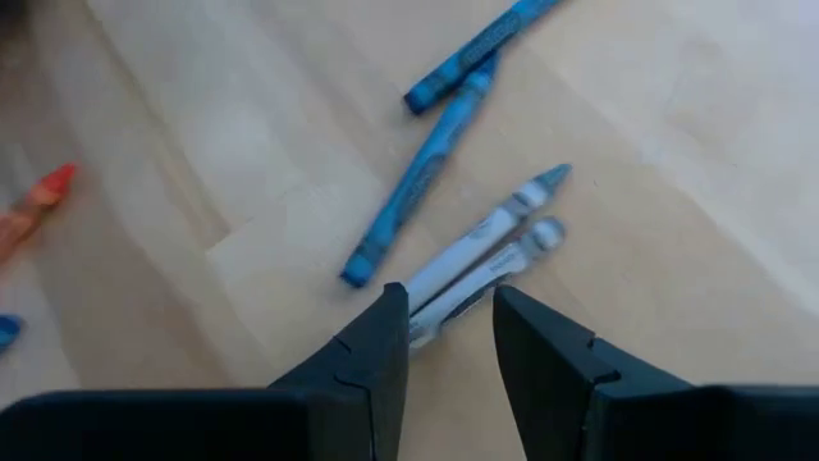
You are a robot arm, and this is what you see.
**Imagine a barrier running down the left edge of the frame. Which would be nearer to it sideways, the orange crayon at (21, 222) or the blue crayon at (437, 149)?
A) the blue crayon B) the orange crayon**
B)

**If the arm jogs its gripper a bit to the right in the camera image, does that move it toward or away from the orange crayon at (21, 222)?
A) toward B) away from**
B)

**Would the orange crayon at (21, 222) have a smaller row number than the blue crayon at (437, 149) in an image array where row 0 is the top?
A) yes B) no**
B)

